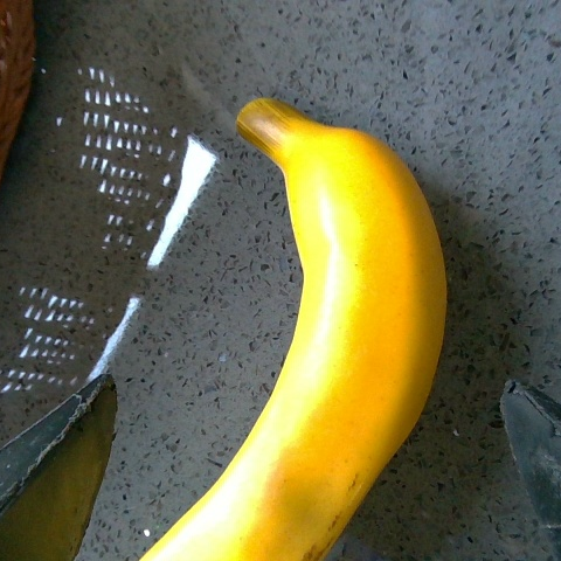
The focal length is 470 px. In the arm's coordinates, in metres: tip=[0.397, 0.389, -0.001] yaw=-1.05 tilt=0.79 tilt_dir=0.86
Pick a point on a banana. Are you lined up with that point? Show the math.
Banana: pixel (350, 394)
Spot straight below the gripper: (311, 390)
Offset right in the image ≈ 0.008 m
Offset up in the image ≈ -0.001 m
Image right, in the arm's axes = (cos(yaw), sin(yaw)) = (cos(-1.05), sin(-1.05)) = (0.498, -0.867)
Image up, in the arm's axes = (-sin(yaw), cos(yaw)) = (0.867, 0.498)
Move = offset right * image right + offset up * image up = 0.008 * (0.498, -0.867) + (-0.001) * (0.867, 0.498) = (0.003, -0.007) m
Goal = tip + move = (0.397, 0.389) + (0.003, -0.007) = (0.400, 0.382) m
Length of the move = sqrt(0.003^2 + (-0.007)^2) = 0.008 m
Lined up (within 0.02 m)? 0.008 < 0.02, so yes
